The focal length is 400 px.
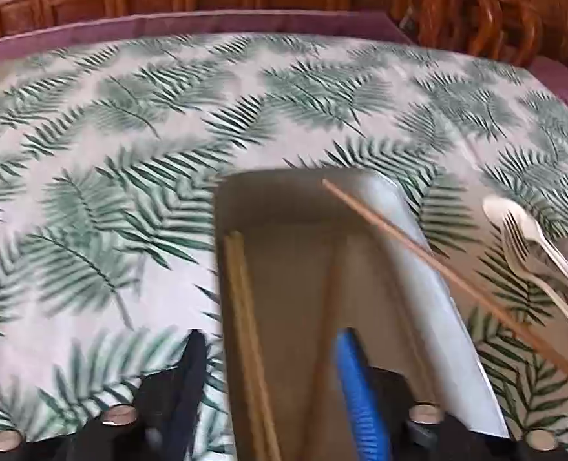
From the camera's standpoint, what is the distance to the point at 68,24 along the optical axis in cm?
101.1

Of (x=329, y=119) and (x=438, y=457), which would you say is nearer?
(x=438, y=457)

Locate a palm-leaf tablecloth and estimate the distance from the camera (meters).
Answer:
(16, 214), 0.284 meters

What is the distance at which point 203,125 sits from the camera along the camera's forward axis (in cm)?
38.9

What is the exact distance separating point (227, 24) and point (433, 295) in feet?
3.262

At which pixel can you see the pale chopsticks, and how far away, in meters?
[254, 381], 0.207 meters

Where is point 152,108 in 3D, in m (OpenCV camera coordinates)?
(-0.145, -0.136, 0.409)

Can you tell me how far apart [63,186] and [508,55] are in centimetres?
97.6

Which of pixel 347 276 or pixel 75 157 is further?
pixel 75 157

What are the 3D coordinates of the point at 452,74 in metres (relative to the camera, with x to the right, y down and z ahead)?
(0.274, -0.255, 0.572)

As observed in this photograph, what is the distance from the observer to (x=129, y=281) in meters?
0.251

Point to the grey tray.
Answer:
(428, 316)

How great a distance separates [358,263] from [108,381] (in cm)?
18.3

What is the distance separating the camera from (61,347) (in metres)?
0.211

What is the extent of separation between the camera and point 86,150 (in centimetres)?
35.0

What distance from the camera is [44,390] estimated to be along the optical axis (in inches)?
7.46

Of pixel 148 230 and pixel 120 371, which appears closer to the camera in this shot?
pixel 120 371

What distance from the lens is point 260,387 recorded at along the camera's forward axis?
206 mm

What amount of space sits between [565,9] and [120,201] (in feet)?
5.838

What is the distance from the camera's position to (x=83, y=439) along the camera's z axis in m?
0.065
